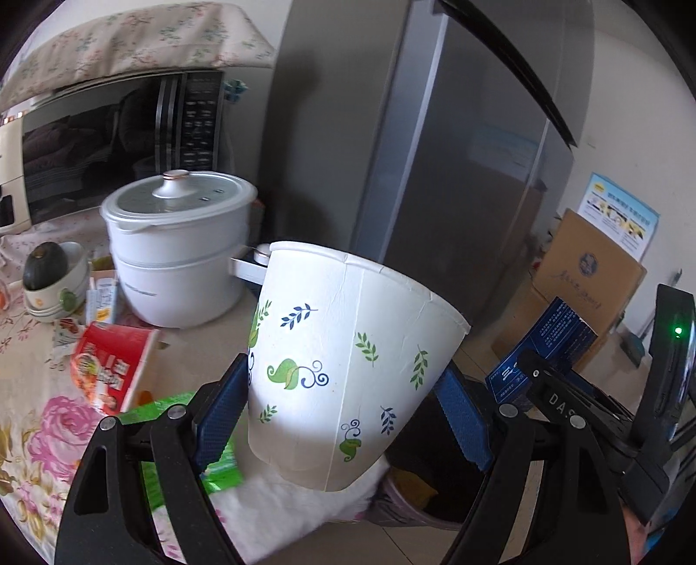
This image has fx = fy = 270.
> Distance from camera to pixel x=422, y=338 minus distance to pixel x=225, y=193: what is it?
-9.9 inches
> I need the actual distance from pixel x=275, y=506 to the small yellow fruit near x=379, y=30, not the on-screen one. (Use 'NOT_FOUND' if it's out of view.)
NOT_FOUND
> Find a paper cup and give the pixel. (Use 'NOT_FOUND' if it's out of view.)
x=348, y=361
